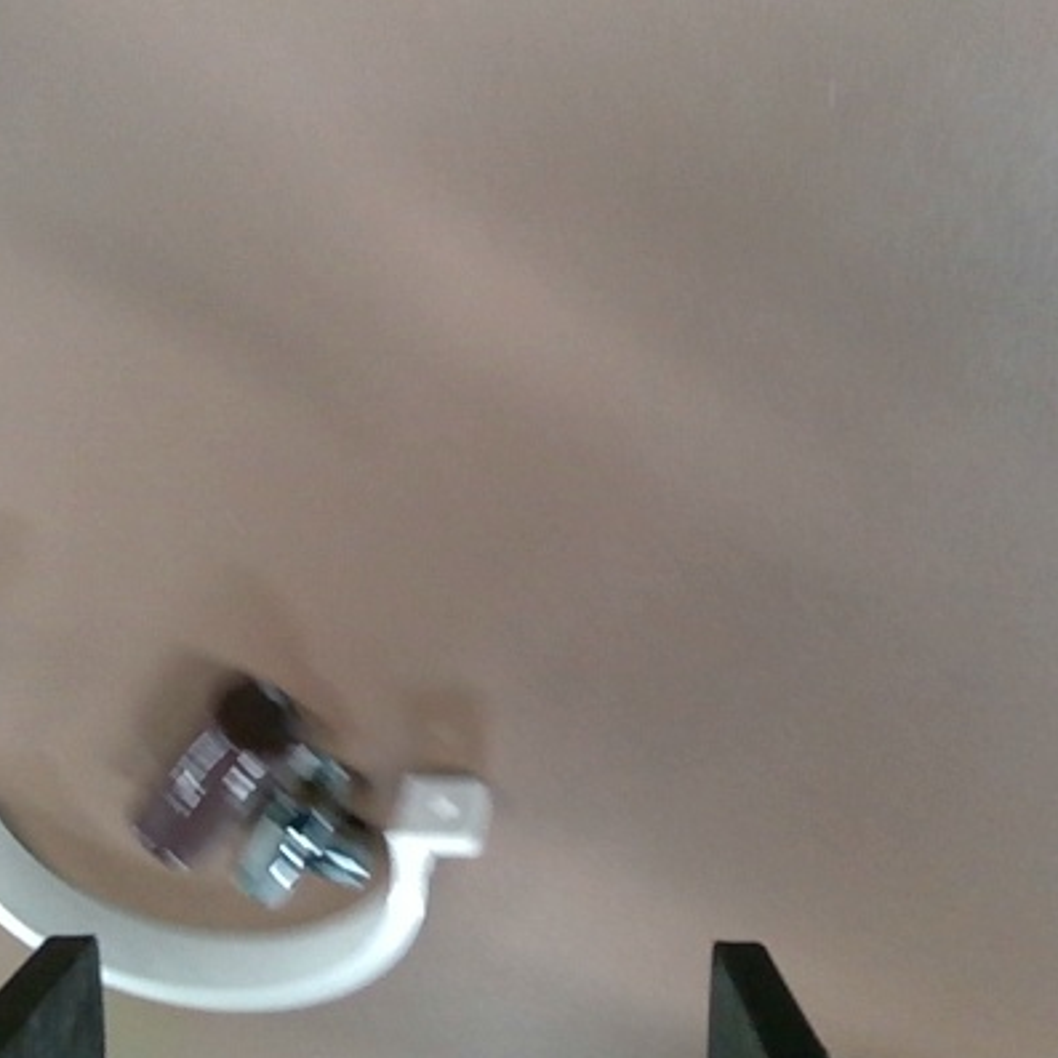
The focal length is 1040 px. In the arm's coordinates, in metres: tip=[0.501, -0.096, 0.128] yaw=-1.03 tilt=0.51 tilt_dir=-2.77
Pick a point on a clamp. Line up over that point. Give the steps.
Clamp: at (198, 950)
Spot straight below the gripper: (473, 558)
Offset right in the picture ≈ -0.104 m
Offset up in the picture ≈ -0.172 m
Picture right, in the arm's axes = (cos(yaw), sin(yaw)) = (cos(-1.03), sin(-1.03)) = (0.515, -0.857)
Picture up, in the arm's axes = (-sin(yaw), cos(yaw)) = (0.857, 0.515)
Move = offset right × picture right + offset up × picture up = -0.104 × (0.515, -0.857) + (-0.172) × (0.857, 0.515) = (-0.201, 0.001) m
Target = tip + move = (0.501, -0.096) + (-0.201, 0.001) = (0.300, -0.095) m
Distance to move = √((-0.201)² + 0.001²) = 0.201 m
Already lined up (within 0.02 m)? 0.201 ≥ 0.02, so no
